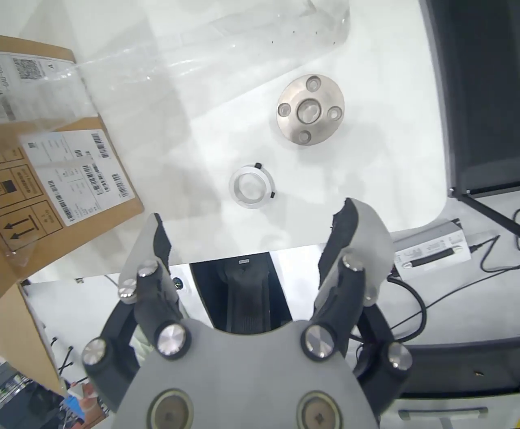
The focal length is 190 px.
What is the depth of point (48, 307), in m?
2.08
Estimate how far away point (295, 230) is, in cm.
23.4
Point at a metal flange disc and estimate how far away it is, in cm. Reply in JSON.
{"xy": [310, 109], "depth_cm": 16.3}
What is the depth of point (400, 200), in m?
0.19
